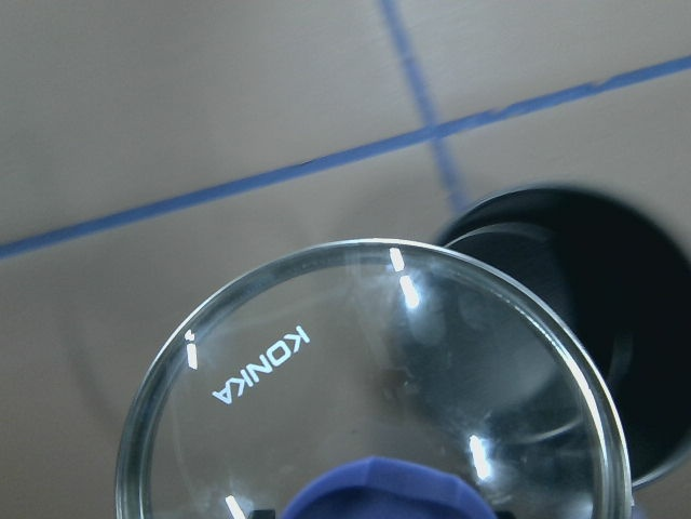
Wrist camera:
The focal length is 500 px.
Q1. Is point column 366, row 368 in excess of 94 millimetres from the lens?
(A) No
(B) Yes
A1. B

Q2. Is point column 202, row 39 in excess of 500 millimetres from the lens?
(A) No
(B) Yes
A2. A

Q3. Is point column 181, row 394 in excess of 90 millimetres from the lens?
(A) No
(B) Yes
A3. B

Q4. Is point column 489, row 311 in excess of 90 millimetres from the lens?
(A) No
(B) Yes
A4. B

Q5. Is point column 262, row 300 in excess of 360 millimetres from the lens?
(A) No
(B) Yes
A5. A

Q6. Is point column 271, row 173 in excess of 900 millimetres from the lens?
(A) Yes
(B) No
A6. B

